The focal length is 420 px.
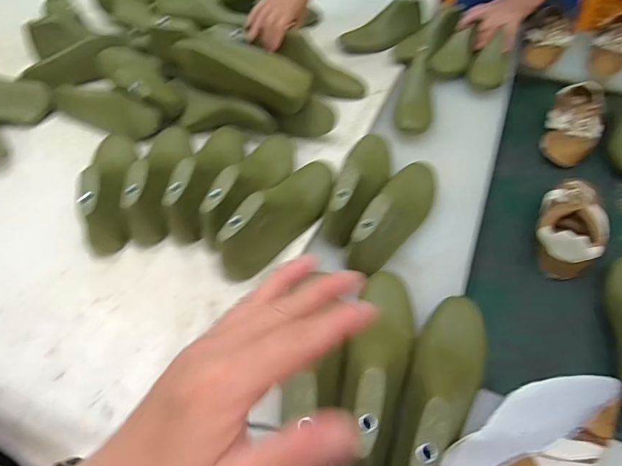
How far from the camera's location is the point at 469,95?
904 millimetres

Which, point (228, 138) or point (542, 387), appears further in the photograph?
point (228, 138)

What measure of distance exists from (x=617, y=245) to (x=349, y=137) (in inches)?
19.59

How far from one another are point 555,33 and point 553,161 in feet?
1.39

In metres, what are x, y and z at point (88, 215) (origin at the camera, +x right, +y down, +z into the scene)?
(-0.300, -0.024, 0.591)

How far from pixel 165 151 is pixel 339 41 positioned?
52.1 centimetres

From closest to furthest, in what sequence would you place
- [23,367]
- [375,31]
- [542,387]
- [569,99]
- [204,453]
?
[204,453], [542,387], [23,367], [569,99], [375,31]

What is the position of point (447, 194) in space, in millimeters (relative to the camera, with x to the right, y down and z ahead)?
(232, -65, 702)

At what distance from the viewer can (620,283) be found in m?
0.60

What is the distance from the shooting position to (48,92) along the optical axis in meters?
0.85

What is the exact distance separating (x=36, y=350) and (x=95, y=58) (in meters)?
0.65

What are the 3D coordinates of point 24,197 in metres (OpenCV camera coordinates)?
(-0.469, -0.059, 0.723)

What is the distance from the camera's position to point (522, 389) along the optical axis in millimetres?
463

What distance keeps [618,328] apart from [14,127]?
1.07m

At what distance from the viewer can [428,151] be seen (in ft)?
2.65

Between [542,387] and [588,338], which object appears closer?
[542,387]

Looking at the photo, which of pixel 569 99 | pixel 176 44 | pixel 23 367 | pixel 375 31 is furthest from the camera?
pixel 375 31

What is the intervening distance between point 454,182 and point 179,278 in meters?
0.48

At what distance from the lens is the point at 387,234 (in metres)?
0.58

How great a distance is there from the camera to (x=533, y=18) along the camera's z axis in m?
1.03

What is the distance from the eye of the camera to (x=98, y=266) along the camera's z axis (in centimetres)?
62.3

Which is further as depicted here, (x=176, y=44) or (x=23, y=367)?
(x=176, y=44)

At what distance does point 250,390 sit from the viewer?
17.1 cm
